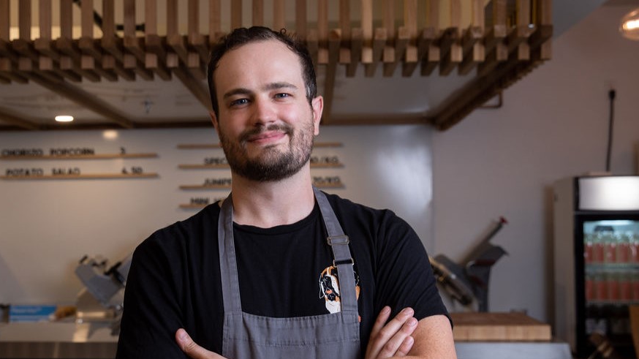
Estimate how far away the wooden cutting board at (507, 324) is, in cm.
229.9
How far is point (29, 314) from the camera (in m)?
5.066
